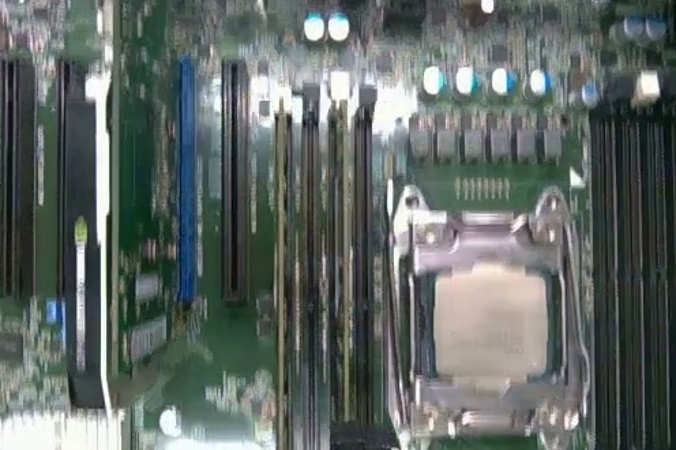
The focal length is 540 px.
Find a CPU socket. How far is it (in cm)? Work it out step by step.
Location: (487, 355)
Edge pixels: (486, 432), (490, 213)
Span in pixels = √((490 - 486)² + (432 - 213)²) = 219 px
Real span ≈ 8.4 cm
Depth = focal length × real span / span in pixels = 540 × 8.4 / 219 = 20.7 cm
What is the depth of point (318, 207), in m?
0.207
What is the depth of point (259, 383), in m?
0.206
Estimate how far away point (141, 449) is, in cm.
20.3
